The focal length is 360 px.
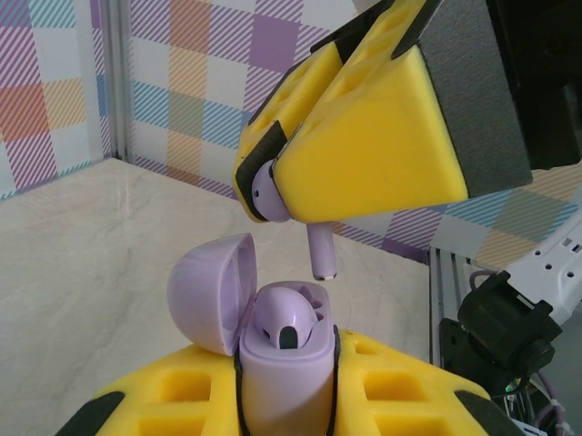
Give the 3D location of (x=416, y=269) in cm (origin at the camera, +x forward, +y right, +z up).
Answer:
(63.9, 23.5, -9.0)

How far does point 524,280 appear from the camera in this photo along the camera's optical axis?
361 millimetres

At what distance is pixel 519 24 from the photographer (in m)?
0.099

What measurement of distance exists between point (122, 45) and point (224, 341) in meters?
0.834

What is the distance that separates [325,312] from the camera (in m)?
0.081

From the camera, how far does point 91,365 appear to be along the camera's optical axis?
14.74 inches

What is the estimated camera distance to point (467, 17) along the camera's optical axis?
0.076 metres

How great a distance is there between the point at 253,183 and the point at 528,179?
0.230ft

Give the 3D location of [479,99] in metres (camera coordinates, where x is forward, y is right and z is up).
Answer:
(0.078, 0.043, 0.026)

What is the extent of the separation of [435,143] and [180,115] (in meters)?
0.786

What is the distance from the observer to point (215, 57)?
2.295ft

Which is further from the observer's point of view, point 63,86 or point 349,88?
point 63,86

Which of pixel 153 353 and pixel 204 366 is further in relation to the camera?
pixel 153 353

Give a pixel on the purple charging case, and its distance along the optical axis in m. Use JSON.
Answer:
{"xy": [284, 368], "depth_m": 0.065}

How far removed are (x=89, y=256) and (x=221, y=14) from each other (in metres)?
0.489

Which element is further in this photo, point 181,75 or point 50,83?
point 181,75

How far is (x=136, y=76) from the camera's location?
77.4 centimetres

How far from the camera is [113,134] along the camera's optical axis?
32.46 inches
